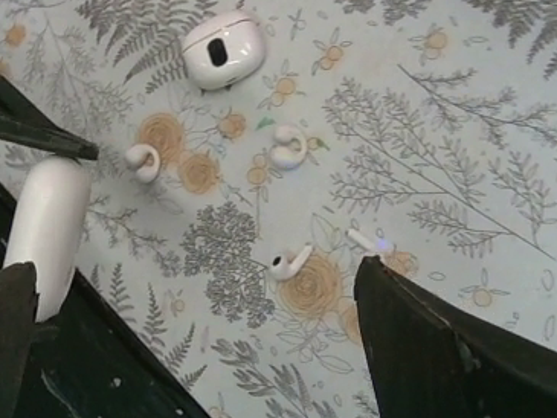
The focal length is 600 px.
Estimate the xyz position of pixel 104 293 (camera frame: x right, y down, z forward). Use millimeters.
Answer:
(-126, 61, 423)

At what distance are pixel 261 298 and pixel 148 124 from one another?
5.87 inches

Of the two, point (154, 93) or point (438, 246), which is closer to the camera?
point (438, 246)

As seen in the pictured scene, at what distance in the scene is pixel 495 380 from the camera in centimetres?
8.5

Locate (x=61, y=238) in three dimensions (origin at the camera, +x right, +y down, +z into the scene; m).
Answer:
(-0.081, 0.011, 0.217)

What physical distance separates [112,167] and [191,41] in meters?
0.110

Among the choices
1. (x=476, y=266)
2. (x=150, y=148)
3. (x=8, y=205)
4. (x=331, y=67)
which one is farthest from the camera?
(x=8, y=205)

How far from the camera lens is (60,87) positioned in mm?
455

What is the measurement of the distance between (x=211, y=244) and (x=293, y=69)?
0.127 m

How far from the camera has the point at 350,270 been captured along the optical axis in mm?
369

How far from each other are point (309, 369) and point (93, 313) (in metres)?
0.166

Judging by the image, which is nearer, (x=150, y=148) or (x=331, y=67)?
(x=331, y=67)

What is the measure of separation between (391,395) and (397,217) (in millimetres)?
242

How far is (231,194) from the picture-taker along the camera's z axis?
0.398 meters

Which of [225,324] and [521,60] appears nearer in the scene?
[521,60]

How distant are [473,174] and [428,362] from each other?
10.29 inches

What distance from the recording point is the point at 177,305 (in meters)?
0.403

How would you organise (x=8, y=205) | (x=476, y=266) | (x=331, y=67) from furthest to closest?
1. (x=8, y=205)
2. (x=331, y=67)
3. (x=476, y=266)

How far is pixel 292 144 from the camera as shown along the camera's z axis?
0.385 meters

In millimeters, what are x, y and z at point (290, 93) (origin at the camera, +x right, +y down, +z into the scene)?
(7, -75, 391)

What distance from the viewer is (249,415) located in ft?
1.246

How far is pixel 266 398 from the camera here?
1.238 ft

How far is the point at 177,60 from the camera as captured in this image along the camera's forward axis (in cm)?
42.1
